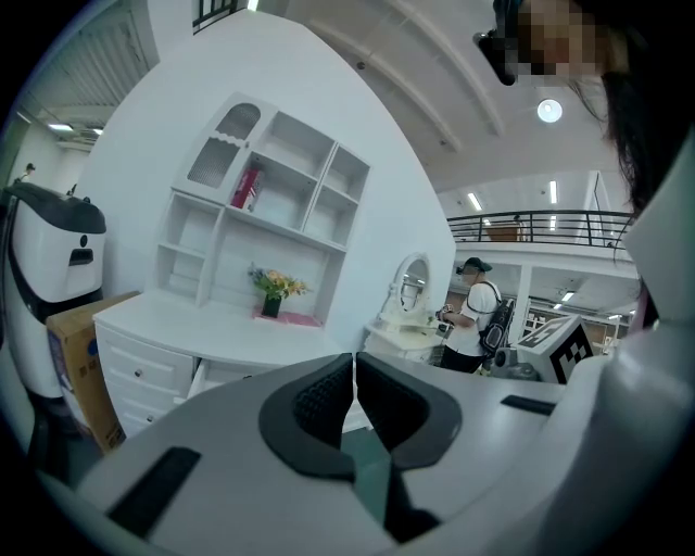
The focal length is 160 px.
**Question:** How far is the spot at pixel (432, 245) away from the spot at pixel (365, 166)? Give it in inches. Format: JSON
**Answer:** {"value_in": 54.6}

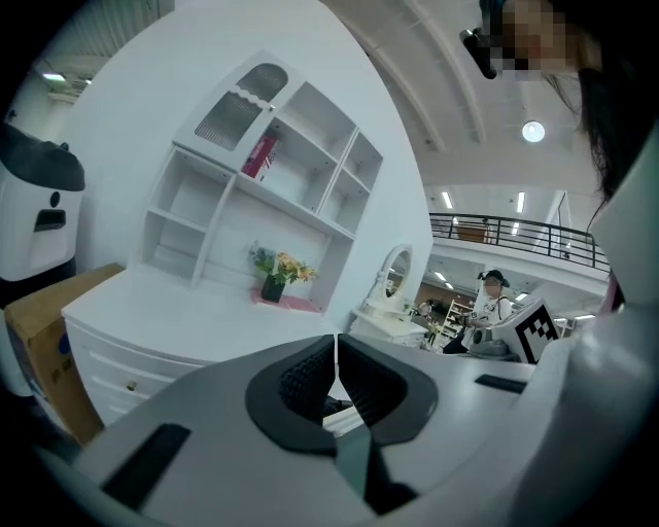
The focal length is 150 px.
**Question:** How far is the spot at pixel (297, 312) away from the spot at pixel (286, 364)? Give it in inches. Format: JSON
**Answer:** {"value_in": 31.8}

